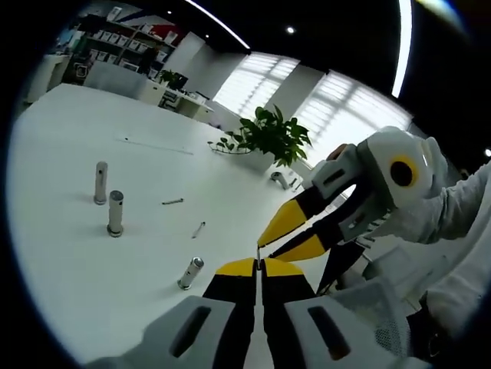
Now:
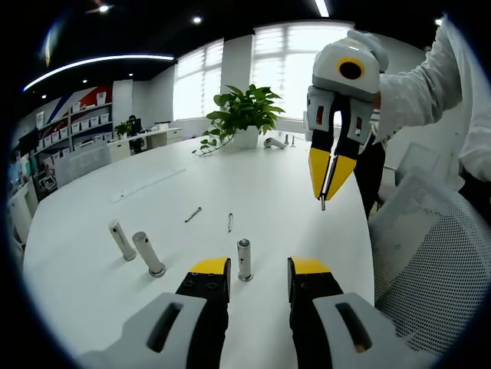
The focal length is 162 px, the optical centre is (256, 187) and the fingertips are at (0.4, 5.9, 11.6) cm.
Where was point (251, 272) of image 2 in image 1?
[190, 285]
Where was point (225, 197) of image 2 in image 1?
[209, 204]
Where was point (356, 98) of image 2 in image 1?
[378, 196]
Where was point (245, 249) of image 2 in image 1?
[197, 268]
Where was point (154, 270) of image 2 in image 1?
[112, 228]
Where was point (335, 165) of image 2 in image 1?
[305, 239]
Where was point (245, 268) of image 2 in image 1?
[187, 279]
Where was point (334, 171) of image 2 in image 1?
[299, 243]
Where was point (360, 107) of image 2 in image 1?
[373, 206]
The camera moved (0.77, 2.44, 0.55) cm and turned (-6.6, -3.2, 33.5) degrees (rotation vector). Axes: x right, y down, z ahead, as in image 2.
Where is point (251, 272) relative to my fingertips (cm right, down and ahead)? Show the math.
In image 1: (190, 285)
Lens distortion: too large to triangulate
Estimated depth ≈ 18.9 cm
Right of the camera ≈ -0.6 cm
Down from the camera ≈ 10.9 cm
Offset = (right, down, depth) − fingertips = (-0.6, 10.9, 18.9) − (0.4, 5.9, 11.6) = (-1.0, 5.0, 7.3) cm
Between the fingers? no
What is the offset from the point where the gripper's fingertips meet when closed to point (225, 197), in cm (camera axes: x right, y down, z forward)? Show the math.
In image 1: (209, 204)
Lens distortion: small
Corrected for the turn = (209, 204) rotated by (6.6, 3.2, -33.5) degrees = (230, 206)
Parallax in y = 206 − 197 = 9 px, too small to triangulate
Estimated depth ≈ 37.2 cm
Right of the camera = (x − centre x) × depth / focal length = (225 − 256) × 37.2 / 162 = -7.1 cm
Down from the camera = (y − centre y) × depth / focal length = (197 − 187) × 37.2 / 162 = 2.3 cm
Offset = (right, down, depth) − fingertips = (-7.1, 2.3, 37.2) − (0.4, 5.9, 11.6) = (-7.5, -3.6, 25.6) cm
Between the fingers? no
